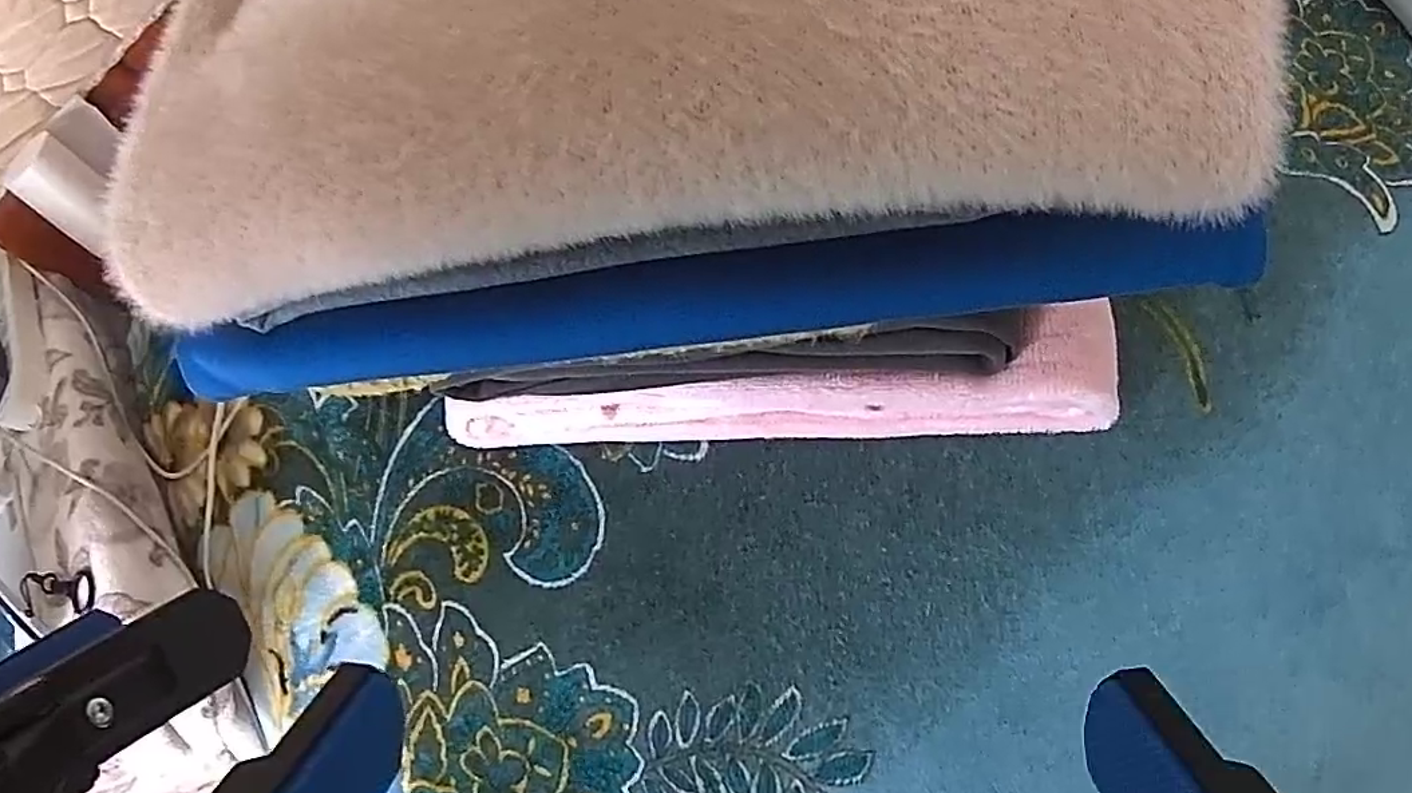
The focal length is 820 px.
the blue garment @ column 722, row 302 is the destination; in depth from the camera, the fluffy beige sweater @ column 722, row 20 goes farther
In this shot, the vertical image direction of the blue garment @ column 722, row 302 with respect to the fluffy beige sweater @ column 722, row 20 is down.
